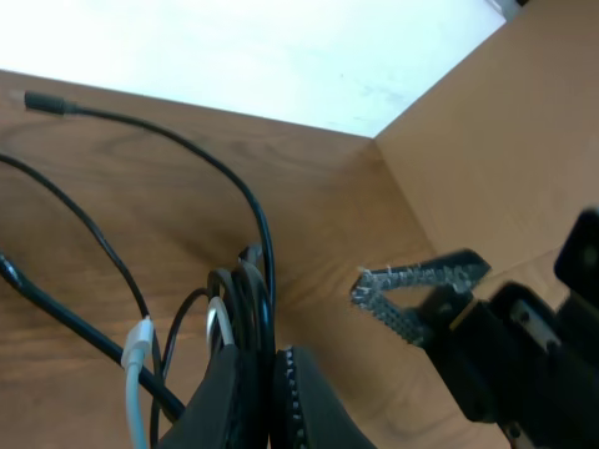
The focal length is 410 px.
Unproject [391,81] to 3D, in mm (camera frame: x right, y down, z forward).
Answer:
(180, -285, 823)

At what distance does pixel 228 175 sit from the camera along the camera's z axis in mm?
597

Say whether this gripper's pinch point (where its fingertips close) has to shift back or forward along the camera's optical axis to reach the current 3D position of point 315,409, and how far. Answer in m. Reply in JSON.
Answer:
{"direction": "back", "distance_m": 0.029}

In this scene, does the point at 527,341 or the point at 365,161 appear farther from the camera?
the point at 365,161

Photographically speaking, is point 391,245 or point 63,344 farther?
point 391,245

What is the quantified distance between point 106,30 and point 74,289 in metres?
0.301

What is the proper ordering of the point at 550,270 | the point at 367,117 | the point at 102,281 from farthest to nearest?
the point at 367,117 > the point at 550,270 > the point at 102,281

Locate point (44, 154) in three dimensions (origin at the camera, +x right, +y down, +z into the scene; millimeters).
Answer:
(-279, -77, 419)

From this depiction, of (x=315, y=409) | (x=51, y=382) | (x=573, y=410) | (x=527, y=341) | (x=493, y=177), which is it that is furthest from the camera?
(x=493, y=177)

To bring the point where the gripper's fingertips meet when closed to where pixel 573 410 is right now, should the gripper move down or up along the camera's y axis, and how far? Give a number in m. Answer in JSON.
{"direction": "down", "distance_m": 0.049}

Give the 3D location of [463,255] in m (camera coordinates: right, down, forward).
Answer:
(0.092, 0.017, 0.236)

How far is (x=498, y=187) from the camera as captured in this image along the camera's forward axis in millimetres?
831

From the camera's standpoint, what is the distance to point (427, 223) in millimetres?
934

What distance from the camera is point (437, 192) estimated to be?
0.915 m

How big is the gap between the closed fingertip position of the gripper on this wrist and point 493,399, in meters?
0.177

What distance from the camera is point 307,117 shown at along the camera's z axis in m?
0.813

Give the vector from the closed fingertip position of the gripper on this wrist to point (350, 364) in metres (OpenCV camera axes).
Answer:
(0.077, 0.160, 0.473)

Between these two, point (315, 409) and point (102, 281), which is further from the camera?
point (102, 281)

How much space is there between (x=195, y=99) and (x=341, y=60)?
0.259m

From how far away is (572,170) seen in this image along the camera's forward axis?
748 millimetres

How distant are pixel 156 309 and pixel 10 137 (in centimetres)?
23.9

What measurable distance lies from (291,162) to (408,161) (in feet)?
1.153

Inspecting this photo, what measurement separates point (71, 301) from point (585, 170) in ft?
2.668

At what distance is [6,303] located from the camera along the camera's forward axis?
0.327m

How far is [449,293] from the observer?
0.232 meters

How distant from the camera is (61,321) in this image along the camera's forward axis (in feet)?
1.106

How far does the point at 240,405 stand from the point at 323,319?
0.519 m
